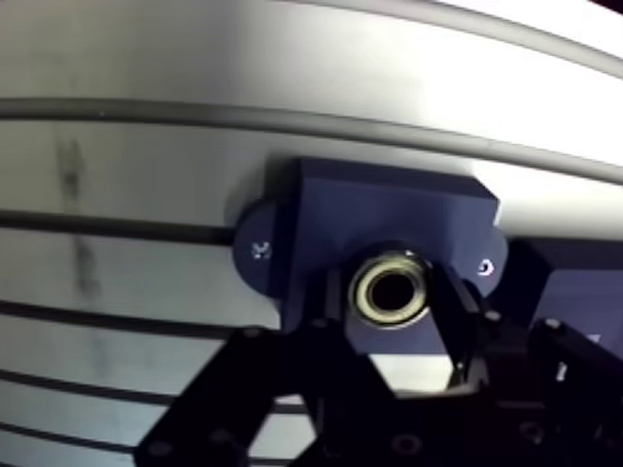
nearer the camera? the spot at pixel [580, 194] or the dark blue housing at [384, 211]
Answer:
dark blue housing at [384, 211]
Seen from the camera, which is farther off, the spot at pixel [407, 27] or the spot at pixel [115, 240]?
Answer:
spot at pixel [115, 240]
Is it the spot at pixel [275, 439] or the spot at pixel [295, 31] that's farther from the camera?
Answer:
spot at pixel [275, 439]
closer one? the spot at pixel [131, 60] / the spot at pixel [65, 388]
Answer:
spot at pixel [131, 60]
need distance the spot at pixel [131, 60] to the spot at pixel [295, 31]
Answer in mm. Leave out the unit.
Answer:
61
How distant is the dark blue housing at [384, 211] from the spot at pixel [275, 439]? Answer in mm. Leave out the unit.
Answer:
157
dist the spot at pixel [580, 194] to the spot at pixel [407, 27]? Answer in mm. Leave out the unit.
Answer:
113
